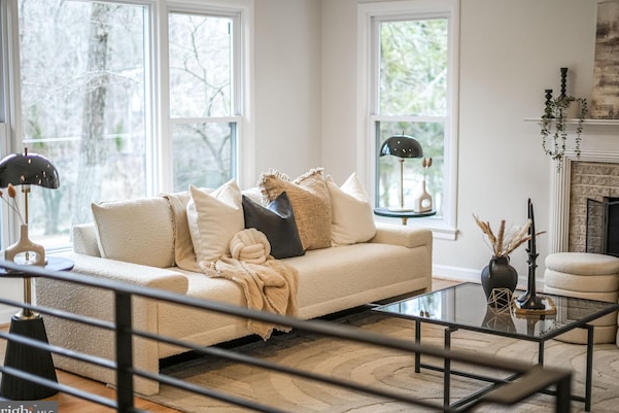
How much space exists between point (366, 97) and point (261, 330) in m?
3.06

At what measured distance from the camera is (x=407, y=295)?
5.81m

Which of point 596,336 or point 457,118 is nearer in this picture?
point 596,336

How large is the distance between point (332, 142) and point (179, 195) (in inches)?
100

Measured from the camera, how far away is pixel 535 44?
246 inches

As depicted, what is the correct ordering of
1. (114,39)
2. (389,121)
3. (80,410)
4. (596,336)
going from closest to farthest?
(80,410) < (596,336) < (114,39) < (389,121)

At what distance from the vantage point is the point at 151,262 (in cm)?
479

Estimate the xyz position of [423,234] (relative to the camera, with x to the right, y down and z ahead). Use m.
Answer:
(0.75, 0.18, 5.85)

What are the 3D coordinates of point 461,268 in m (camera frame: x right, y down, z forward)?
(1.16, 0.47, 6.81)

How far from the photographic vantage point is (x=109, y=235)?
4.63m

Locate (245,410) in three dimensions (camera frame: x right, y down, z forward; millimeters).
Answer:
(-281, 898, 3959)

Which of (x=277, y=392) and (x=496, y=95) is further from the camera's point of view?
(x=496, y=95)

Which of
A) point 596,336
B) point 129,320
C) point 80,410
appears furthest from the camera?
point 596,336

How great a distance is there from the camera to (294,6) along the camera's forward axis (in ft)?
23.2

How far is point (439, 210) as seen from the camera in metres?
6.97

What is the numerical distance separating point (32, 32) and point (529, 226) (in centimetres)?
322

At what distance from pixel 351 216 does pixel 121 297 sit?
376 cm

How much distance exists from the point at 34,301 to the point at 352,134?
3.02 metres

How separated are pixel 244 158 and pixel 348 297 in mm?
2005

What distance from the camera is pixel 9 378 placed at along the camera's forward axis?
4.06 m

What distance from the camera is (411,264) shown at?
5.73 metres

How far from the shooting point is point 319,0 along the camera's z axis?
7.30m
